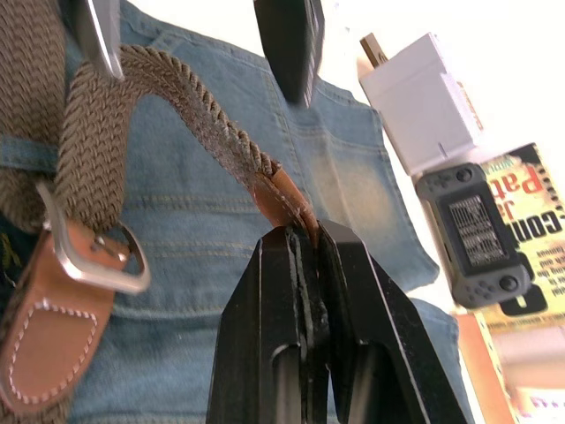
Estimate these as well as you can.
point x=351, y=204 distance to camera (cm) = 38.5
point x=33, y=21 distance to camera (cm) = 14.2
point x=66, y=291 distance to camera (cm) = 11.1
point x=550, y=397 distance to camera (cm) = 41.5
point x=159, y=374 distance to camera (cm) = 16.6
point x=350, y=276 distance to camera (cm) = 6.6
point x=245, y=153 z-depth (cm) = 8.6
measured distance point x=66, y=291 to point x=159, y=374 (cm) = 7.8
